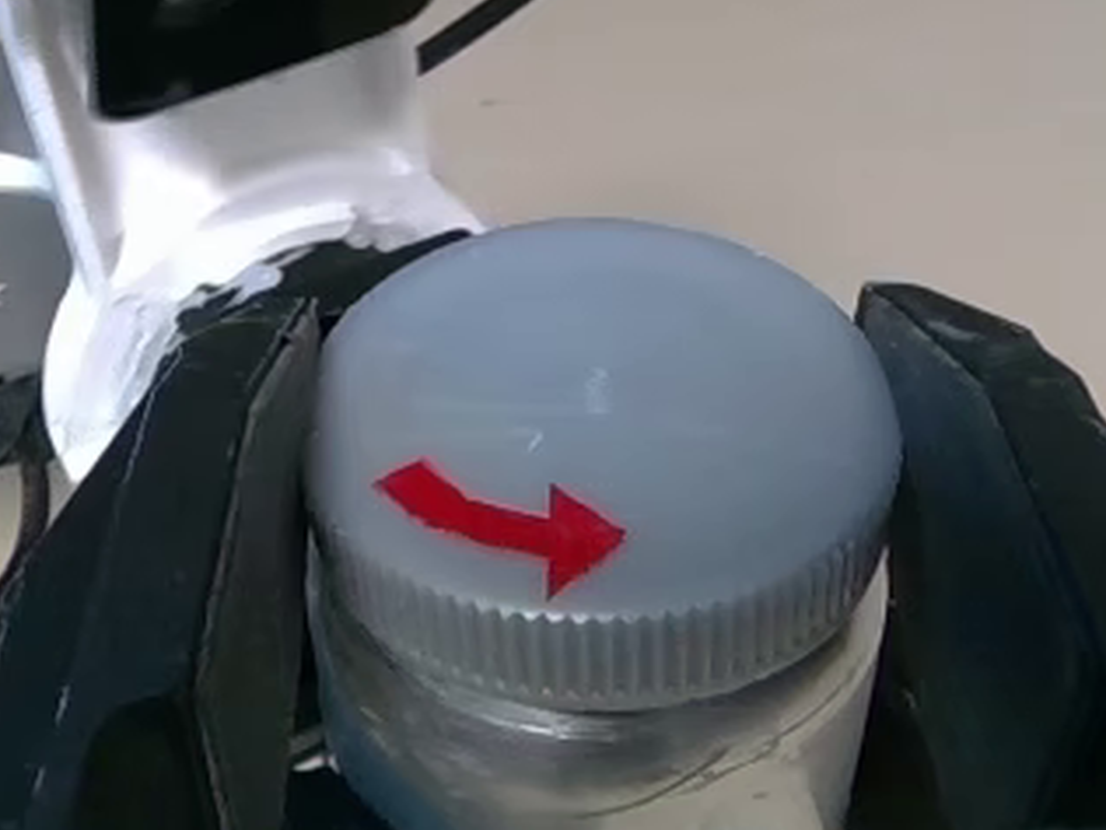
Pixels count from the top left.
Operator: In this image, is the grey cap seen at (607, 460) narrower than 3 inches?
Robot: Yes.
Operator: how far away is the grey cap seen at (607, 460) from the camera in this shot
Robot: ~0.113 metres.
